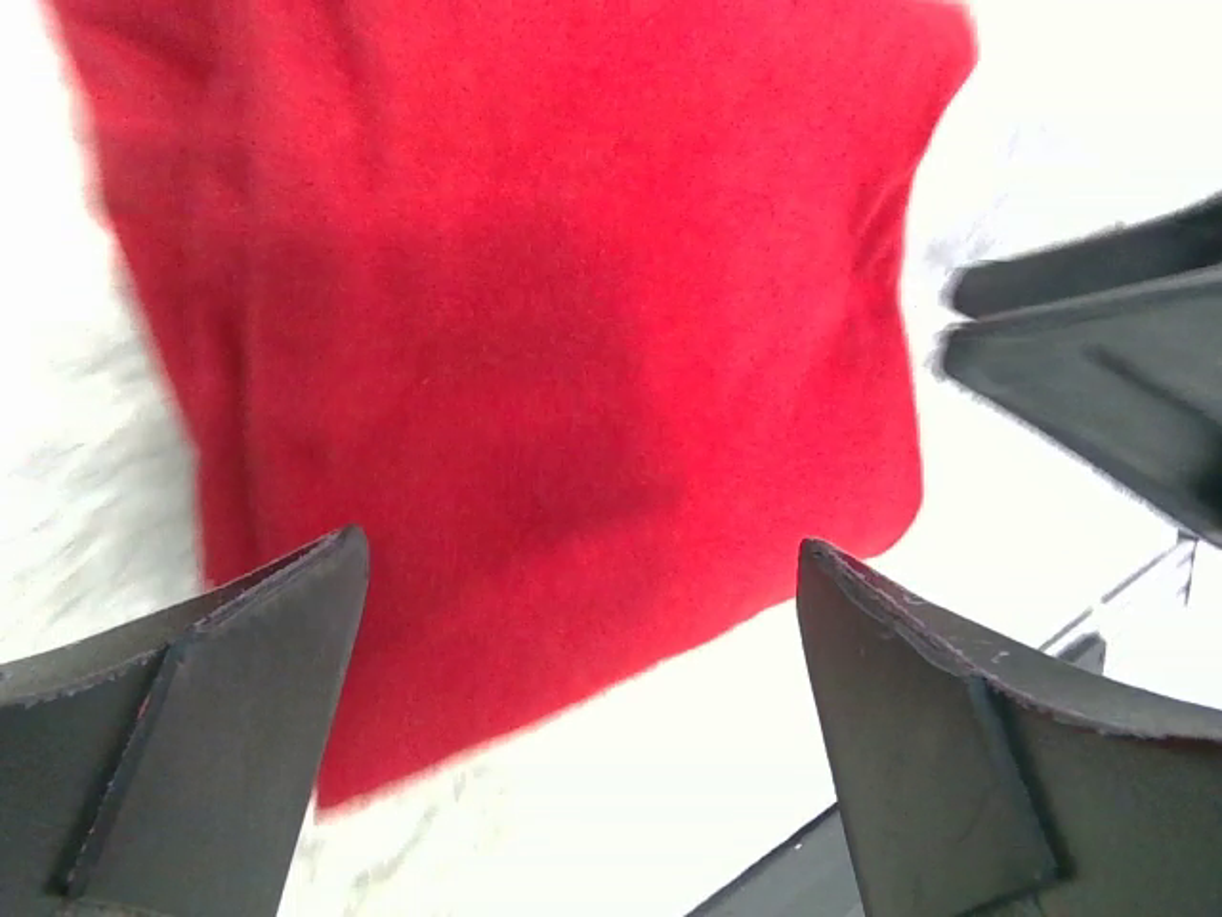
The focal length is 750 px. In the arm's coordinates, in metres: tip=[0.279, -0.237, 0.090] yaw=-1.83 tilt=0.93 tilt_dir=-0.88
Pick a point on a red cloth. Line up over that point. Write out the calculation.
Red cloth: pixel (516, 285)
Going straight down, the gripper lands at: (448, 498)
Offset right in the picture ≈ 0.021 m
Offset up in the picture ≈ 0.055 m
Picture right, in the arm's axes = (cos(yaw), sin(yaw)) = (cos(-1.83), sin(-1.83)) = (-0.256, -0.967)
Picture up, in the arm's axes = (-sin(yaw), cos(yaw)) = (0.967, -0.256)
Move = offset right * picture right + offset up * picture up = 0.021 * (-0.256, -0.967) + 0.055 * (0.967, -0.256) = (0.048, -0.034) m
Goal = tip + move = (0.279, -0.237) + (0.048, -0.034) = (0.327, -0.271) m
Length of the move = sqrt(0.048^2 + (-0.034)^2) = 0.059 m
Lined up already (within 0.02 m)? 0.059 >= 0.02, so no
